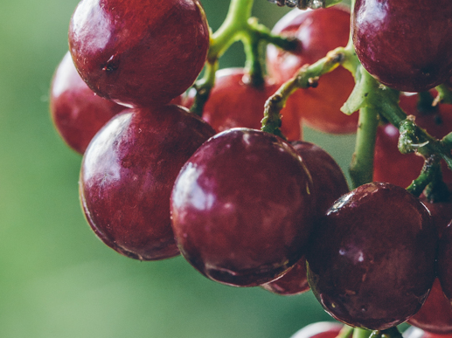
the red grape at (244, 207) measured width	0.022 metres
farther of the green stem at (365, 129) and the red grape at (244, 207)	The green stem
